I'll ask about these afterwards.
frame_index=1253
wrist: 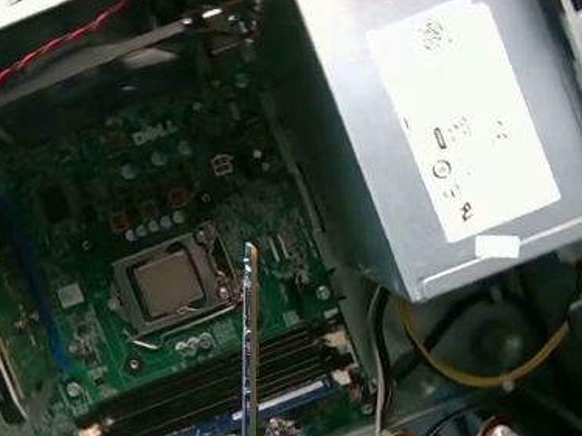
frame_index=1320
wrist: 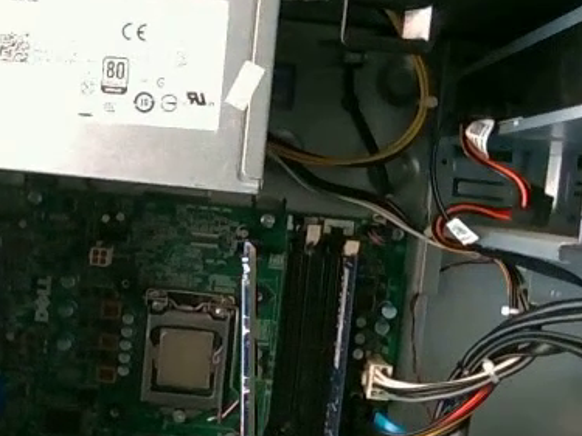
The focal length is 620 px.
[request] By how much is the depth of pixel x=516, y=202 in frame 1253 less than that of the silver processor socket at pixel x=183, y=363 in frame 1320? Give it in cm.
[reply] 11.3 cm
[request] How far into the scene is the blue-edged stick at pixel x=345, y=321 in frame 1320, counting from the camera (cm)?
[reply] 33.5 cm
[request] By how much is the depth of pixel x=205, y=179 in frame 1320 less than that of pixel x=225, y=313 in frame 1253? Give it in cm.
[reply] 15.6 cm
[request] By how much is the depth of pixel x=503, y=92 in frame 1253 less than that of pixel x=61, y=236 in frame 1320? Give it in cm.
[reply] 11.0 cm
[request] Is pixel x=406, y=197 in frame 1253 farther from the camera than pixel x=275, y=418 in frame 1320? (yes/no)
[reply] no
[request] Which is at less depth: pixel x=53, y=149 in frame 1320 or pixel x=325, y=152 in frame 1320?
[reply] pixel x=53, y=149 in frame 1320
